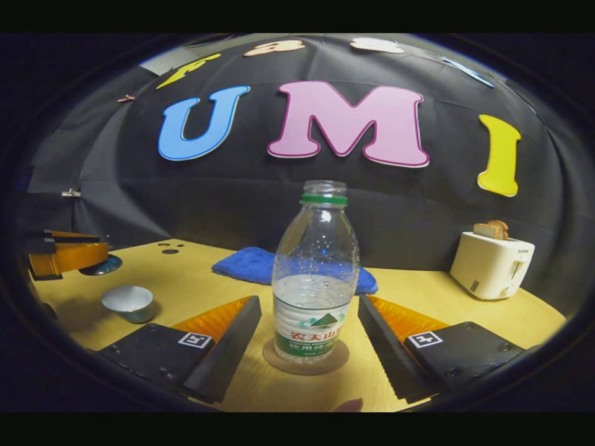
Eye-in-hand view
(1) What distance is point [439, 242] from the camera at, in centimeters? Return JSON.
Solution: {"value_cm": 43.0}
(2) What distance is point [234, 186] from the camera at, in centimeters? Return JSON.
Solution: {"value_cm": 49.6}
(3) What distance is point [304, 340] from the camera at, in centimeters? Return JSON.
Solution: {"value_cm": 13.4}
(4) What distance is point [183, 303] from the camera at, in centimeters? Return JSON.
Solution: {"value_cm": 25.0}
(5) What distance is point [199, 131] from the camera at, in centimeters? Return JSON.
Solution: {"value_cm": 45.1}
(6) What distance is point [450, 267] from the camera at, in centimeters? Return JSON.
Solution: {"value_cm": 44.3}
